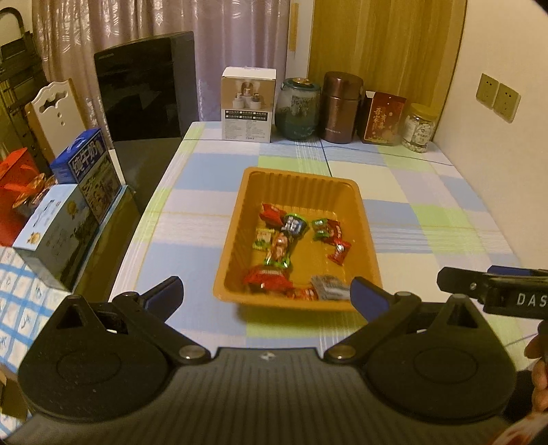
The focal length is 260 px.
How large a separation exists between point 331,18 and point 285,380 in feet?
2.51

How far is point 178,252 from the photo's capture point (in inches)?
15.72

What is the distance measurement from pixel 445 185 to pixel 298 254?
1.635ft

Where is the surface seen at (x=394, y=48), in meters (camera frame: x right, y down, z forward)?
(0.378, -0.496, 0.566)

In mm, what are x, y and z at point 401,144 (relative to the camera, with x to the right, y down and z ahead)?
(434, -230, 722)

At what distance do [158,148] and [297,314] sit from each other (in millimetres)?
816

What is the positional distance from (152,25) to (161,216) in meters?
1.39

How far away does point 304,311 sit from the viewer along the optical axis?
337mm

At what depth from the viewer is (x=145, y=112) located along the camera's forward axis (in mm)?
781

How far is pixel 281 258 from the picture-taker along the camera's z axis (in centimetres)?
38.3

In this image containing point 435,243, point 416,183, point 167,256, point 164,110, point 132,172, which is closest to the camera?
point 167,256

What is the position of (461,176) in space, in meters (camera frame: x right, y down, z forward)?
(0.611, -0.124, 0.624)

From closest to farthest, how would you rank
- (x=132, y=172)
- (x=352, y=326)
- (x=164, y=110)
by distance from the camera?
(x=352, y=326) < (x=164, y=110) < (x=132, y=172)

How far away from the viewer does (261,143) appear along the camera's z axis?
26.16 inches

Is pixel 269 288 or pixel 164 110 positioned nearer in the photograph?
pixel 269 288

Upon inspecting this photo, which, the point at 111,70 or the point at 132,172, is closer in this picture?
the point at 111,70

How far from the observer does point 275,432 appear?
35 mm

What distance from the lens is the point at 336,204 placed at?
0.48 meters

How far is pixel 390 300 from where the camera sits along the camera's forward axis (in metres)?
0.09

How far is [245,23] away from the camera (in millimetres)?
1143

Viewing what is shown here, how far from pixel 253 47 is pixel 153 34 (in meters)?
0.62

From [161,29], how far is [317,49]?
1145mm

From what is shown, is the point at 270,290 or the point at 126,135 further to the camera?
the point at 126,135
